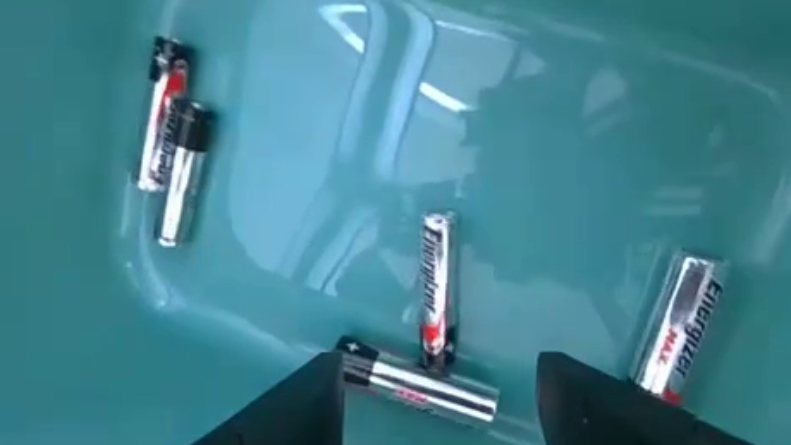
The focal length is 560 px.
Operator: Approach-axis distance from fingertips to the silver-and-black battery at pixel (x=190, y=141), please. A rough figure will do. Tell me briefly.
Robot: About 7 centimeters.
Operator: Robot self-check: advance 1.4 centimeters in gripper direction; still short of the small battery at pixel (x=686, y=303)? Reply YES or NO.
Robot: YES
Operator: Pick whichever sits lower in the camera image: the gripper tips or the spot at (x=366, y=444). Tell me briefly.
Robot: The spot at (x=366, y=444) is lower in the camera image.
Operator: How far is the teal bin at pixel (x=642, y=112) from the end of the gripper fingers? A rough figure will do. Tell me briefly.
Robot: About 9 centimeters straight-line.
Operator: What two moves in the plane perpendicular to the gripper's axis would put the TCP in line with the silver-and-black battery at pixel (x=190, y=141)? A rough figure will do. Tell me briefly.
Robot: Shift 7 centimeters to the left and 4 centimeters up.
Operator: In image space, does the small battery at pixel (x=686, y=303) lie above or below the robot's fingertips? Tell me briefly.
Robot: In the picture, the small battery at pixel (x=686, y=303) is above the robot's fingertips.
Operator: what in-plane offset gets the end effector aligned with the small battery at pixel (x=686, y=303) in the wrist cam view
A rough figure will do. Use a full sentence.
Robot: The offset is 7 centimeters to the right and 0 centimeters up.
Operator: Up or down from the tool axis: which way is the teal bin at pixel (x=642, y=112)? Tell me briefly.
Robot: Shift up.
